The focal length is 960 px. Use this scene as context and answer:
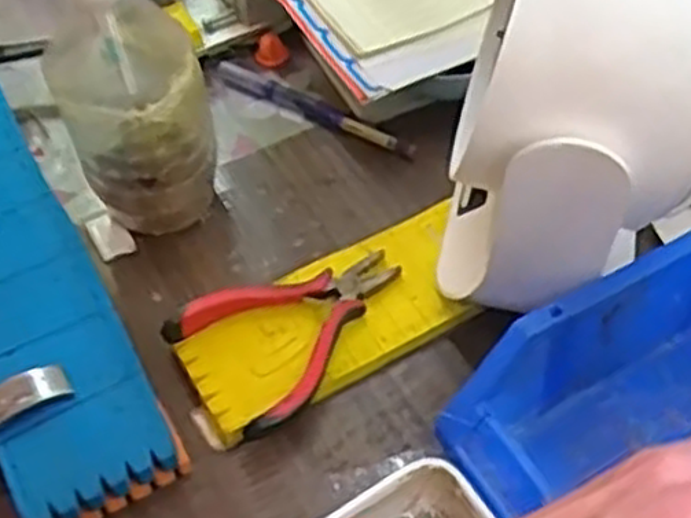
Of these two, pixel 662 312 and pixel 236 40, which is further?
pixel 236 40

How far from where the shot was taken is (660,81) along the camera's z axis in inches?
13.77

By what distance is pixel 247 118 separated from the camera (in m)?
0.609

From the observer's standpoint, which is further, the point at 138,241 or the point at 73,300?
the point at 138,241

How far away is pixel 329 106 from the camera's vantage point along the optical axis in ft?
1.978

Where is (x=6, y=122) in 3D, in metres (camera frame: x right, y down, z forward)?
(-0.199, -0.081, 0.580)

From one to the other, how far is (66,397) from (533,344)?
0.215m

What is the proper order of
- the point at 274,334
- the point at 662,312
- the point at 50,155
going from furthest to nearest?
the point at 50,155 > the point at 274,334 > the point at 662,312

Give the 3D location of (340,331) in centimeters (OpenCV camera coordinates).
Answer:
(-0.2, 3.6, 47.4)

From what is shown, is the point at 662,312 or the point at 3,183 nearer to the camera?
the point at 662,312

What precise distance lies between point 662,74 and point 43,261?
32.4cm

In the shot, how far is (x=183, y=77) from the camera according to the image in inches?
18.85

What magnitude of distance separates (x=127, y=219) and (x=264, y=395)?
144mm

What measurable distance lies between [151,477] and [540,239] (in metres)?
0.202

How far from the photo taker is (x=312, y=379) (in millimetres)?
459

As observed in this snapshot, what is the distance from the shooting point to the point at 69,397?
0.453 m

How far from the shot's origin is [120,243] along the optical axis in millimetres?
547

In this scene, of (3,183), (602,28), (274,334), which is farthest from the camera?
(3,183)

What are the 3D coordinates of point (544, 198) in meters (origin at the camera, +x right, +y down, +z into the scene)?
(0.082, -0.025, 0.387)

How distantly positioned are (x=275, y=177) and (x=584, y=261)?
231mm

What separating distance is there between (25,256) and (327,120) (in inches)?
7.62

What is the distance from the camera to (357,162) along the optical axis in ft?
1.902

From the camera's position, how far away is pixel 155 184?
1.689ft
